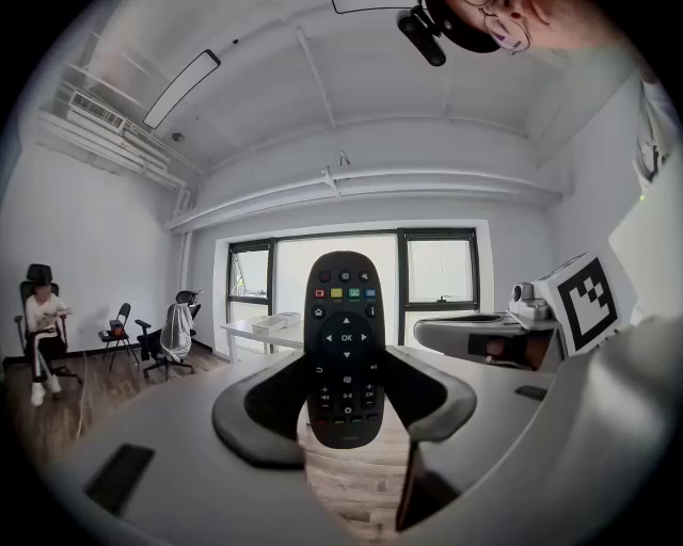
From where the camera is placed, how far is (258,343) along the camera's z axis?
2.122 m

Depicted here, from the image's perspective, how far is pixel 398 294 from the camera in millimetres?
1725

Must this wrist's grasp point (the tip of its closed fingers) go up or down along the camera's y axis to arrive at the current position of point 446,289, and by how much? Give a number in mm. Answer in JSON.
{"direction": "down", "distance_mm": 145}

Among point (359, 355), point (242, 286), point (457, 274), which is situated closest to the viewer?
point (359, 355)

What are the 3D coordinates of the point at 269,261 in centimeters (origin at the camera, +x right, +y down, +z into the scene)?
(-101.9, -14.3, 210.6)

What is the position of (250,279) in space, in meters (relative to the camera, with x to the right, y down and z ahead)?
(-1.524, 0.128, 2.424)

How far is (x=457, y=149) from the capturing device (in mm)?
1290

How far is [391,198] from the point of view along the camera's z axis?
1.538 metres

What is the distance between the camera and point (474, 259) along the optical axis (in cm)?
155.0

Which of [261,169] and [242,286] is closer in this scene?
[261,169]

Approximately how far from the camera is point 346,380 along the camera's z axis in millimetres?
95

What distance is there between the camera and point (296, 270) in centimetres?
210.8

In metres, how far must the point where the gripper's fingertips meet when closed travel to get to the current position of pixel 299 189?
1.609

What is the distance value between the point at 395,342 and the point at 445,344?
1853mm

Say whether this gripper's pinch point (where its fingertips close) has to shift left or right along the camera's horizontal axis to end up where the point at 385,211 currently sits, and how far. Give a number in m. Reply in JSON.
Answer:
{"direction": "right", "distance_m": 0.420}

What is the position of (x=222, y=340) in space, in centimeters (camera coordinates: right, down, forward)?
(-191.6, 109.2, 209.3)

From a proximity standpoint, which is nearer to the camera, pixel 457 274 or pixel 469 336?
pixel 469 336

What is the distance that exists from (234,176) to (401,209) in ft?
8.083

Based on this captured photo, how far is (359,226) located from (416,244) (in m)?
0.697

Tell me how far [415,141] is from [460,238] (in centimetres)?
120.9

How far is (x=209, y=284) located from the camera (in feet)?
6.734

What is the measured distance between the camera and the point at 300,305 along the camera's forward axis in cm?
205.6

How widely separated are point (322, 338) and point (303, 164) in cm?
212.8

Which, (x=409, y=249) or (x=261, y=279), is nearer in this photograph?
(x=409, y=249)

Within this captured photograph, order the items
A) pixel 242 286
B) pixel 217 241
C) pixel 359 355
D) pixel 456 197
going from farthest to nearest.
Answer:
pixel 242 286 > pixel 217 241 > pixel 456 197 > pixel 359 355

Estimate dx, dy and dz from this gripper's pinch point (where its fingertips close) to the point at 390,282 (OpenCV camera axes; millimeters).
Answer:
(534, 62, 1716)

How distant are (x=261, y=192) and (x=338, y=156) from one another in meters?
0.948
